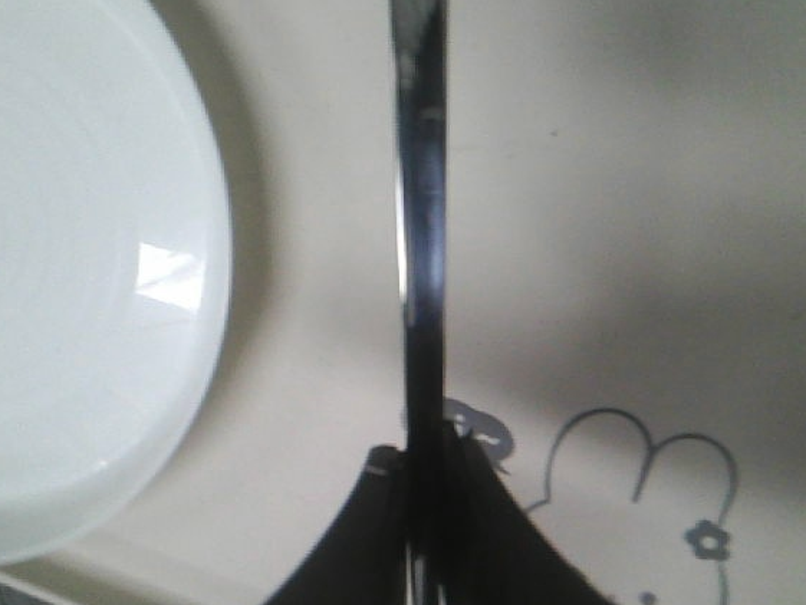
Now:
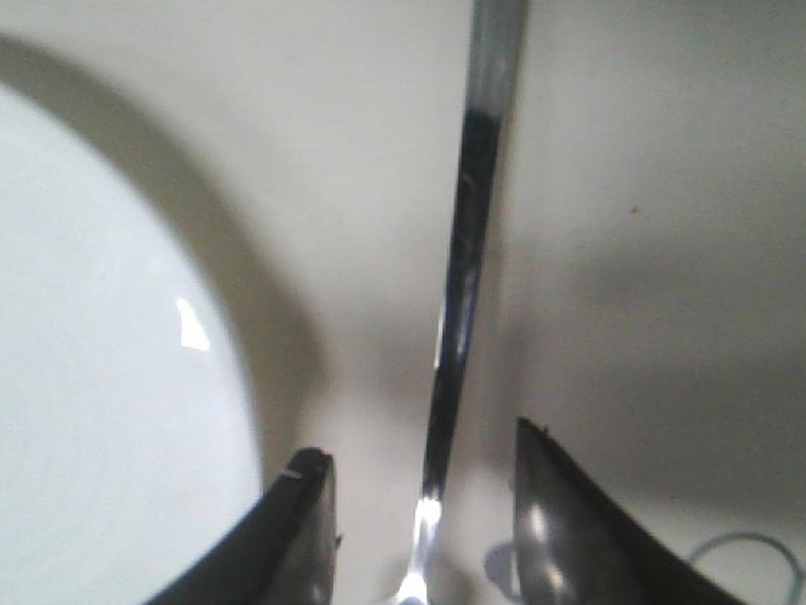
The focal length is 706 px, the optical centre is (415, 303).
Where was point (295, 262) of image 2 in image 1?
[270, 134]
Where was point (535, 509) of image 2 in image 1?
on the gripper
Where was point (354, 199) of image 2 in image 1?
[327, 87]
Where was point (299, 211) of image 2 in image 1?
[280, 91]
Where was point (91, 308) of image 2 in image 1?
[86, 148]
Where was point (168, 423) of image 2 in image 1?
[139, 258]
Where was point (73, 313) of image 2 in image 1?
[70, 151]
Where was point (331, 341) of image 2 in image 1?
[290, 207]
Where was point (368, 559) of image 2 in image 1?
[294, 401]
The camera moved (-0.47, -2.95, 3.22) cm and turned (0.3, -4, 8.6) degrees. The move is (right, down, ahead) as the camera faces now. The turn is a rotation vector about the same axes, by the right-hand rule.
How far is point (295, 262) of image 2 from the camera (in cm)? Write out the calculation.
In image 1: (270, 134)
Lens distortion: small
With the camera's turn undone = (270, 134) rotated by (-0.3, 4, -8.6) degrees = (298, 160)
Parallax in y = 160 − 262 = -102 px
Pixels from centre = 160 − 303 = -143 px
Depth = (focal length × move down − pixels from centre × move ahead) ÷ parallax = (706 × (-2.95) − (-143) × 3.22) ÷ (-102) = (-2082.7 − (-460.46)) ÷ (-102) = -1622.24 ÷ (-102) = 15.9 cm
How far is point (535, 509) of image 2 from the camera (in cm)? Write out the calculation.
In image 1: it moves with the camera, so can't triangulate
Estimated depth ≈ 10.3 cm
